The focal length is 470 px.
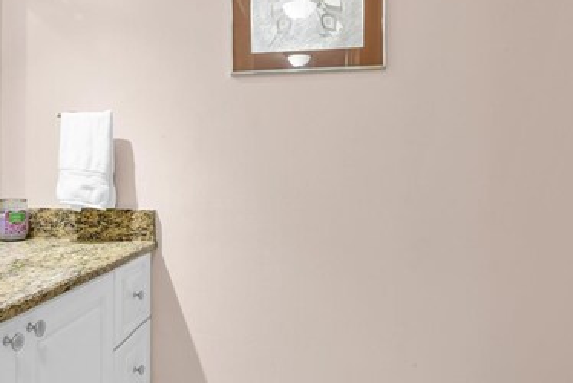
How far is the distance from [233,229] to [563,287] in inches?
41.1

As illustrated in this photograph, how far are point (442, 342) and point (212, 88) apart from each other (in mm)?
1135

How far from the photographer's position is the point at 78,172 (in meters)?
1.53

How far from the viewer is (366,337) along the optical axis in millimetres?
1626

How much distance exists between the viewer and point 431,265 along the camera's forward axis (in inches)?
63.3

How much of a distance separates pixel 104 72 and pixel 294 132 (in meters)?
0.72

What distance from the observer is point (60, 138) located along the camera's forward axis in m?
1.57

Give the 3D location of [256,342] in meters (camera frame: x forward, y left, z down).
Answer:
(1.64, 0.11, 0.52)

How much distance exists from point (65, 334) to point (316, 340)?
88 cm

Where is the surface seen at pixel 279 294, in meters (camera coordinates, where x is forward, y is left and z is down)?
(1.63, 0.03, 0.35)

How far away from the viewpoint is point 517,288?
1602 mm

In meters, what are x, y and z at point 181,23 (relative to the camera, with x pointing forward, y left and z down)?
(1.62, 0.37, -0.59)

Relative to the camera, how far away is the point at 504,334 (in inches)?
63.3

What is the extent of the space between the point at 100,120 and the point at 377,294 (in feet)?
3.64

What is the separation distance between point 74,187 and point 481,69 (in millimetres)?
1386

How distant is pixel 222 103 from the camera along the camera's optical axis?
63.5 inches

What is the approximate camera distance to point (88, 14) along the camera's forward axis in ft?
5.35

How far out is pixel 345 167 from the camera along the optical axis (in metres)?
1.61
